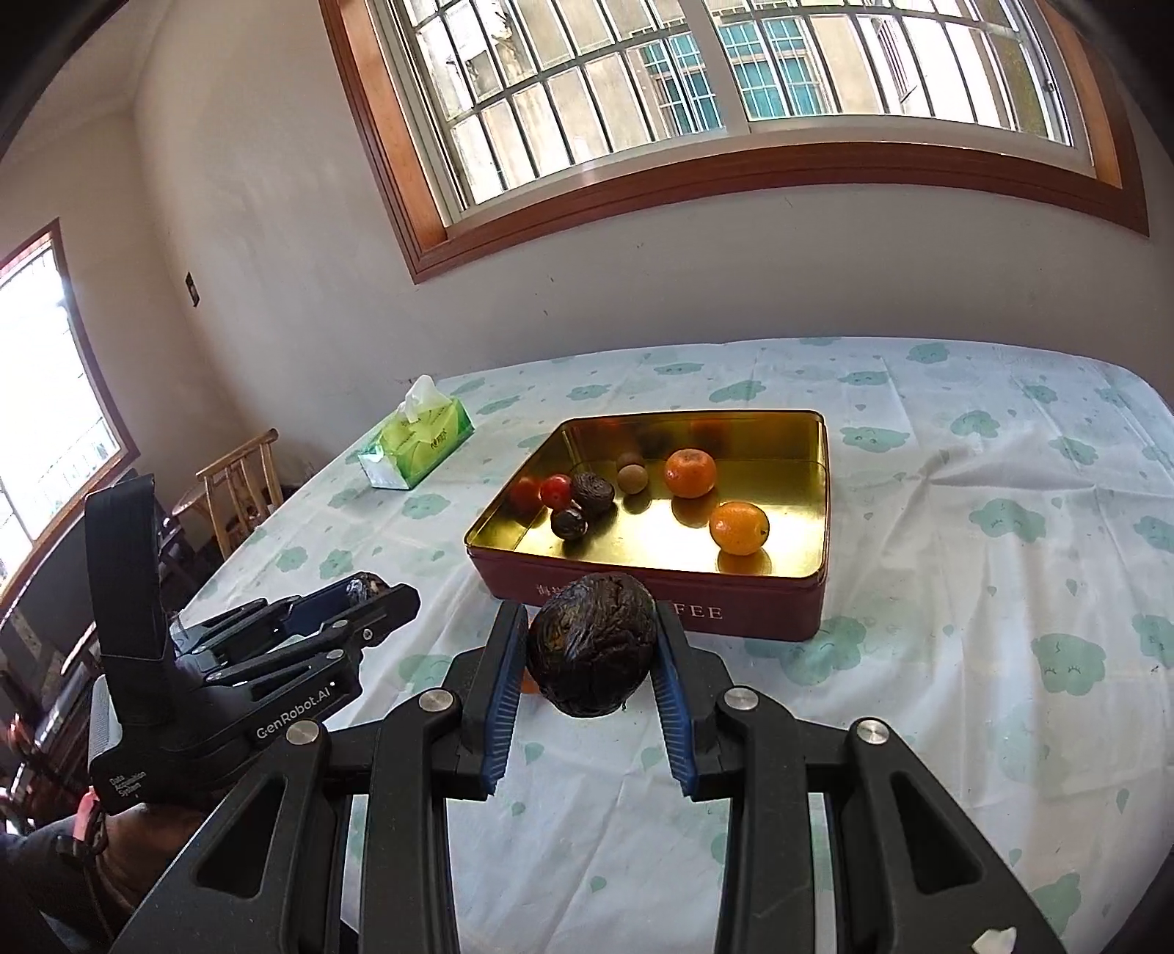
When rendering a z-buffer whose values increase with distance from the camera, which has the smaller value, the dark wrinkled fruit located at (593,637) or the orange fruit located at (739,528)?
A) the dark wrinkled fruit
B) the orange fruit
A

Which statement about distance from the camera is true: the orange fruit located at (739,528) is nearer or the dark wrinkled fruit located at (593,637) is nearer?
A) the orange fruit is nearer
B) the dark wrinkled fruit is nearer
B

